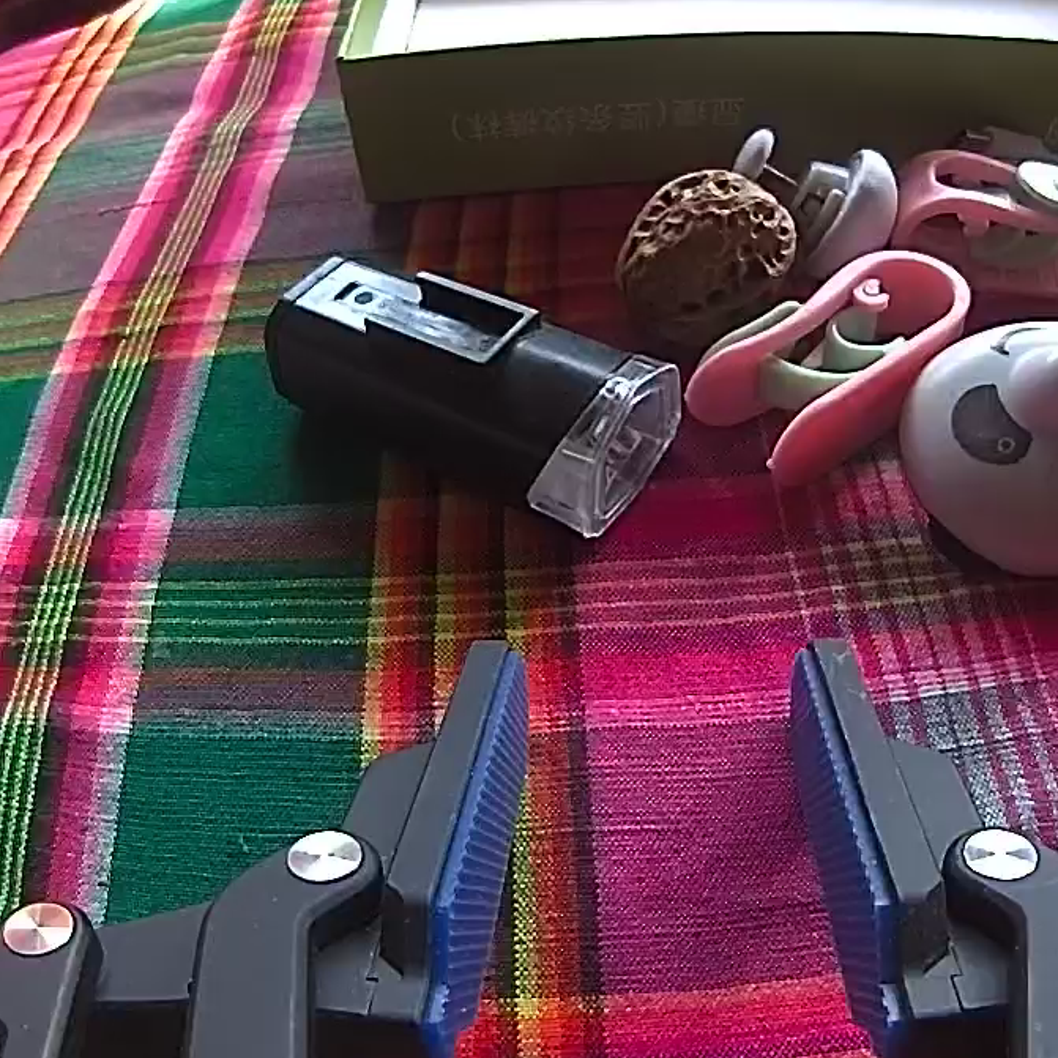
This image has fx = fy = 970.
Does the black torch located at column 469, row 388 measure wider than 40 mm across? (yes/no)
no
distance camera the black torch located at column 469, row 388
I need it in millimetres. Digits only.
139
